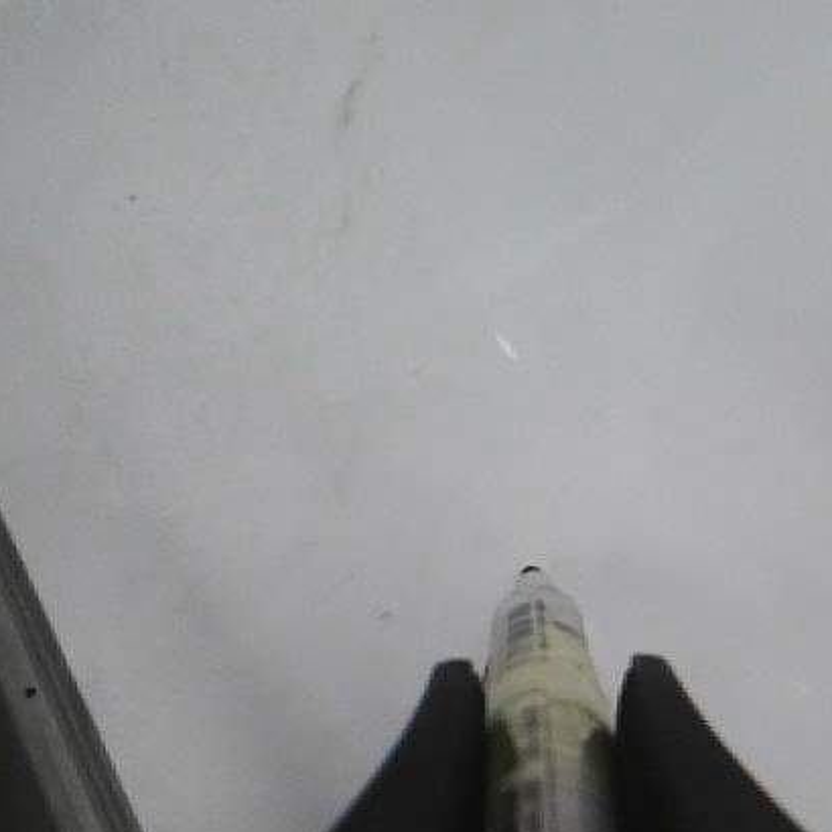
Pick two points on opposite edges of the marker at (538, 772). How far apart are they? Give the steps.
Real size ≈ 1.2 cm
Opposite edges: (491, 777), (610, 767)
Size in the image = √((610 − 491)² + (777 − 767)²) = 119 px
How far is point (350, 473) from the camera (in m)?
0.227
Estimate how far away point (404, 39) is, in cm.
24.4
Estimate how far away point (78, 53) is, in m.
0.307
